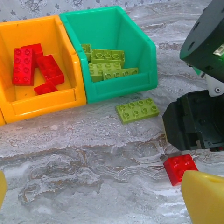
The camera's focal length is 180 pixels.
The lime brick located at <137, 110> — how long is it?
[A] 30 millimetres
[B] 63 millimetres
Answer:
[B]
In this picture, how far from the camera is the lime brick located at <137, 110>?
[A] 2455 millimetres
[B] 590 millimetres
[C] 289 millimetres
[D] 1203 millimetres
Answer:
[C]
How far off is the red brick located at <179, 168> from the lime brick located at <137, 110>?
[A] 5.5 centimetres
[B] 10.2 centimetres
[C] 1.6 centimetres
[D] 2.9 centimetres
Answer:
[B]
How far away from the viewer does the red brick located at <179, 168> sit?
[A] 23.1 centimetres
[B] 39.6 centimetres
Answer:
[A]
